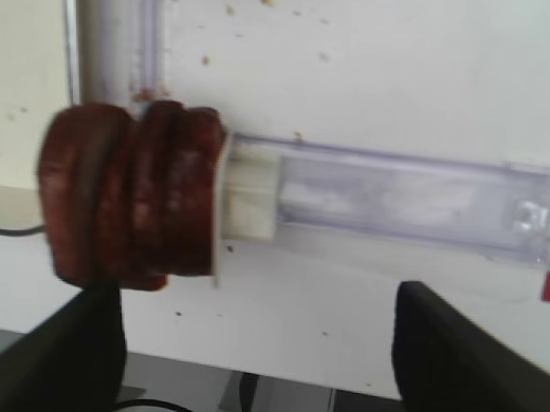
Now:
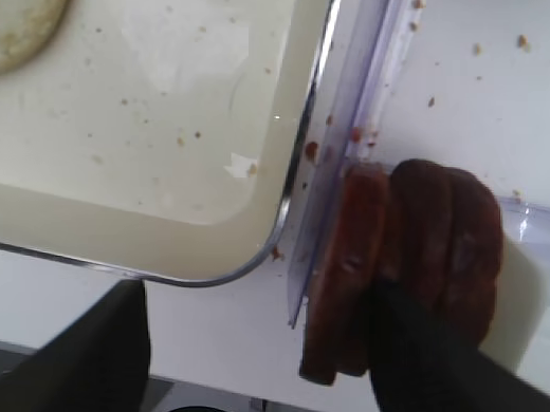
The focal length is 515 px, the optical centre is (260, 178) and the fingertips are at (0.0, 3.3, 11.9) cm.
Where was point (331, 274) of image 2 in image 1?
[41, 179]
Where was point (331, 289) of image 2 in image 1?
[43, 193]
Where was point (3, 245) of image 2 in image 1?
out of view
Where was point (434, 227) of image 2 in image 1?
[144, 142]
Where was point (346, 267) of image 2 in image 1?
[50, 173]
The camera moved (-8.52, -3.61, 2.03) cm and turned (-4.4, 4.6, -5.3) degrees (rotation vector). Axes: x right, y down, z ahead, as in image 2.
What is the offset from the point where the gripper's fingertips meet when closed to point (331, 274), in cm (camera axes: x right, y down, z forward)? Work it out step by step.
Match in image 1: (41, 179)
Lens distortion: small
With the camera's turn undone = (41, 179) rotated by (4.4, -4.6, 5.3) degrees = (-8, 116)
Parallax in x = -8 - 331 = -339 px
Pixels from centre = -8 - 260 = -268 px
Depth = (focal length · move right - pixels from centre · move ahead) / parallax = (515 · (-8.52) - (-268) · 2.03) / (-339) = (-4387.8 - (-544.04)) / (-339) = -3843.76 / (-339) = 11.3 cm
Right of the camera = (x - centre x) · depth / focal length = (331 - 260) · 11.3 / 515 = 1.6 cm
Down from the camera = (y - centre y) · depth / focal length = (274 - 178) · 11.3 / 515 = 2.1 cm
From the fingertips = (right, down, depth) - fingertips = (1.6, 2.1, 11.3) - (0.0, 3.3, 11.9) = (1.6, -1.2, -0.6) cm
Between the fingers? maybe
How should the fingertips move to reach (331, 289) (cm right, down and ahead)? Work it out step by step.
Match in image 1: (43, 193)
Lens distortion: small
With the camera's turn undone = (43, 193) rotated by (4.4, -4.6, 5.3) degrees = (-7, 130)
Parallax in x = -7 - 331 = -338 px
Pixels from centre = -7 - 260 = -267 px
Depth = (focal length · move right - pixels from centre · move ahead) / parallax = (515 · (-8.52) - (-267) · 2.03) / (-338) = (-4387.8 - (-542.01)) / (-338) = -3845.79 / (-338) = 11.4 cm
Right of the camera = (x - centre x) · depth / focal length = (331 - 260) · 11.4 / 515 = 1.6 cm
Down from the camera = (y - centre y) · depth / focal length = (289 - 178) · 11.4 / 515 = 2.5 cm
From the fingertips = (right, down, depth) - fingertips = (1.6, 2.5, 11.4) - (0.0, 3.3, 11.9) = (1.6, -0.8, -0.5) cm
Between the fingers? yes
